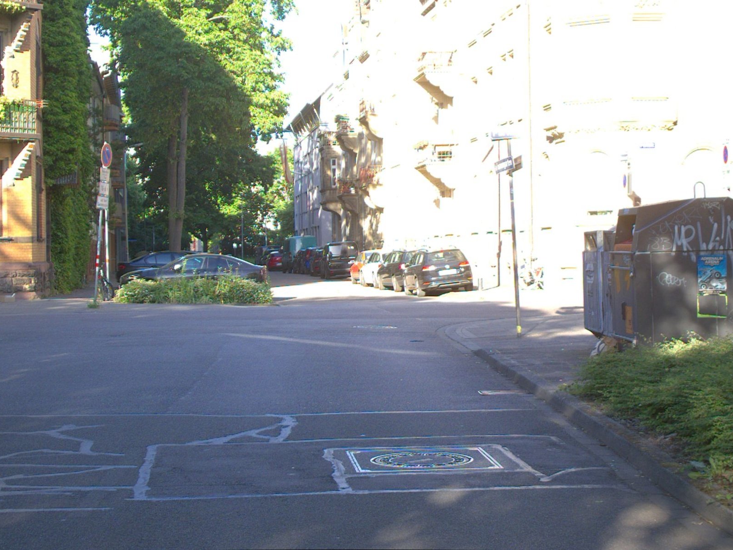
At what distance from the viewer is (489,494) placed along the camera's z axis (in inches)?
386

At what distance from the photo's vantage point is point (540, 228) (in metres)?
48.6

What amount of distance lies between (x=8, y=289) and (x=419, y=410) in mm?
28866

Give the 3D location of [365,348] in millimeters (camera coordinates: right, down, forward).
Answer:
(-14, 1034, 22207)

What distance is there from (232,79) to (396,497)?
5388 centimetres

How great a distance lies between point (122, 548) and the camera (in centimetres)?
811

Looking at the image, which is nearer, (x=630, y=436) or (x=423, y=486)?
(x=423, y=486)

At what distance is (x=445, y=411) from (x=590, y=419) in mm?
1609

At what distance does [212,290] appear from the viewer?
4244 centimetres

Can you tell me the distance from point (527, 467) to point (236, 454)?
2.17m

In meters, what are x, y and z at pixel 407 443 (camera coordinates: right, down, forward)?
(0.31, 1.28, 12.02)

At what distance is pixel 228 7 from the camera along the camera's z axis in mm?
65992

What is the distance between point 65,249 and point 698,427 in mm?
40102

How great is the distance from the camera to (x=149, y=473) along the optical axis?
10585mm

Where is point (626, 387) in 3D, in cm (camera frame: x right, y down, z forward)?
(221, 95, 1342)

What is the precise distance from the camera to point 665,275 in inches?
615

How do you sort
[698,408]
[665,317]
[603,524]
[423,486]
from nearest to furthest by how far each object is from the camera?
[603,524]
[423,486]
[698,408]
[665,317]

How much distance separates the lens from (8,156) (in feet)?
137

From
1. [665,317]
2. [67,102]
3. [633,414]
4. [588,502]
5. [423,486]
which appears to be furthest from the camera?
[67,102]

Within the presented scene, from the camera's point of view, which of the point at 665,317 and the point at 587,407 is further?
the point at 665,317

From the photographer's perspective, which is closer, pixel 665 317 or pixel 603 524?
pixel 603 524

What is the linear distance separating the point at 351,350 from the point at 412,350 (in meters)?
0.90

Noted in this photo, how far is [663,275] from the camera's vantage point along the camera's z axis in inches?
615
